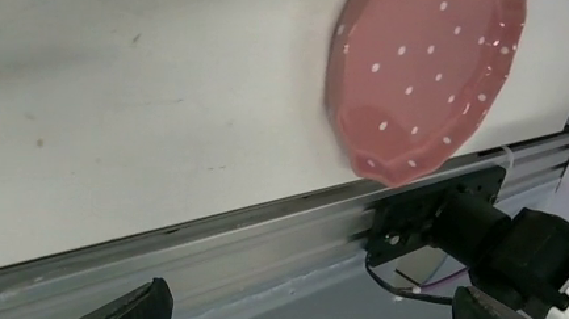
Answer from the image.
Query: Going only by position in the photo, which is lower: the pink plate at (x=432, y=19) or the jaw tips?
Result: the jaw tips
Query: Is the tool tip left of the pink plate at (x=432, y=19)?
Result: yes
